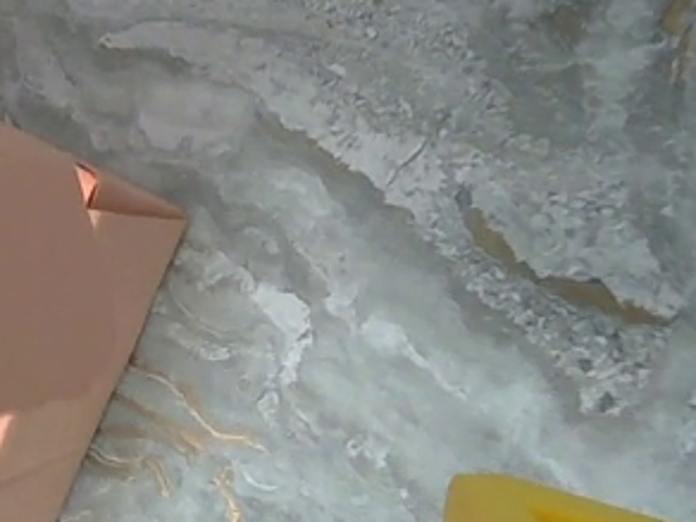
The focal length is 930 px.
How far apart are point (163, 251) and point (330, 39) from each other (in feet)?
0.171

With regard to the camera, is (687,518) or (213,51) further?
(213,51)

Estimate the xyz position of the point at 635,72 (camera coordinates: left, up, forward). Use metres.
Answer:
(-0.048, 0.033, 0.167)

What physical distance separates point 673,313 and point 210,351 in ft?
0.269

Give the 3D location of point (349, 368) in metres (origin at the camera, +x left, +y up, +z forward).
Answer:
(0.000, -0.019, 0.176)

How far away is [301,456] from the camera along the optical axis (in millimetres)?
178

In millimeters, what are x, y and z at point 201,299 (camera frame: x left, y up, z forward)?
(29, -7, 183)

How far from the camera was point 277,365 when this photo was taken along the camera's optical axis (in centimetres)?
17.9

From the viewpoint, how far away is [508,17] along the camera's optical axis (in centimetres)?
17.2

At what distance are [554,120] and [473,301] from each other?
0.035 meters

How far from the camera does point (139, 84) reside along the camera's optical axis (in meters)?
0.188

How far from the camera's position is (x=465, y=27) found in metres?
0.173

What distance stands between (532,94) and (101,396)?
9.9 centimetres

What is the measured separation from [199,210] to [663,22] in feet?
0.296

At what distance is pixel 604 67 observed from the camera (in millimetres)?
168

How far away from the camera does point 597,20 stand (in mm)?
168

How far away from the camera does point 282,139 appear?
0.181 metres

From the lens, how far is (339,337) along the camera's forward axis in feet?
0.580

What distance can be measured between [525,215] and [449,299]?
20mm
